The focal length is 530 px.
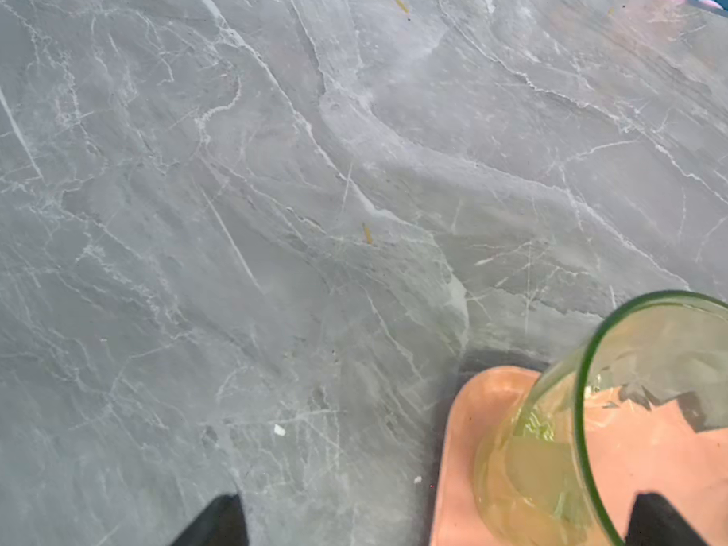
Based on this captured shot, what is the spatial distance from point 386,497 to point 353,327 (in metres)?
0.08

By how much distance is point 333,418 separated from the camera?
27.5 centimetres

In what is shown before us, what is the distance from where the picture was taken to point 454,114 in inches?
13.87

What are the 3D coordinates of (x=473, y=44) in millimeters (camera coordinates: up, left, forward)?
(161, -82, 379)

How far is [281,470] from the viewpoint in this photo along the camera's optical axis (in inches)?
10.44

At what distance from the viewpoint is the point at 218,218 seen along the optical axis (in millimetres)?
309

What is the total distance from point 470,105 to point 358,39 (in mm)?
90

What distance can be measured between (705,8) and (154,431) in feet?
1.72

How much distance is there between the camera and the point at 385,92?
35.3cm

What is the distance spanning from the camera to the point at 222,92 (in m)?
0.34

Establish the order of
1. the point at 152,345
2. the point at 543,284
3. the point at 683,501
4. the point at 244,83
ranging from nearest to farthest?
the point at 683,501 → the point at 152,345 → the point at 543,284 → the point at 244,83

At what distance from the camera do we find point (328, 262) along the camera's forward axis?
0.30 meters

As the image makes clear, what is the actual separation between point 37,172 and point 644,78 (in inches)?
16.18

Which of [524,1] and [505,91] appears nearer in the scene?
[505,91]

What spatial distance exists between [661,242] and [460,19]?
0.698 feet

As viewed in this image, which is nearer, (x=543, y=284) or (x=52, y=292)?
(x=52, y=292)

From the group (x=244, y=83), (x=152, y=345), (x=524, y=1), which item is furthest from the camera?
(x=524, y=1)

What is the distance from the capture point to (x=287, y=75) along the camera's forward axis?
0.35 m

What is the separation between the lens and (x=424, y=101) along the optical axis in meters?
0.35

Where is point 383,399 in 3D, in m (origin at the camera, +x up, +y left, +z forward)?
(-0.059, -0.012, 0.280)

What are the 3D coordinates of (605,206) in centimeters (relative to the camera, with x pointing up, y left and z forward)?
(4.2, -16.3, 33.8)

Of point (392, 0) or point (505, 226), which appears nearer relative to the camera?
point (505, 226)

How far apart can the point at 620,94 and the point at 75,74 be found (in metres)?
0.37
